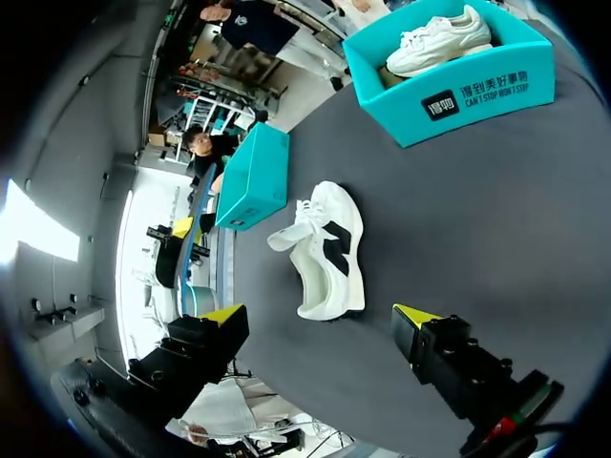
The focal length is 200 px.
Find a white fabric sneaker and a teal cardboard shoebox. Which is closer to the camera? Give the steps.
White fabric sneaker: at (326, 234), depth: about 36.3 cm
Teal cardboard shoebox: at (421, 100), depth: about 21.9 cm
Depths: 21.9 < 36.3
Closer: teal cardboard shoebox
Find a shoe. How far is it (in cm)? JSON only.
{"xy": [336, 81], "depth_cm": 170.0}
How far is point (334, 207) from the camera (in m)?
0.39
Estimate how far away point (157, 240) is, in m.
0.28
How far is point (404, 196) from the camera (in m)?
0.34
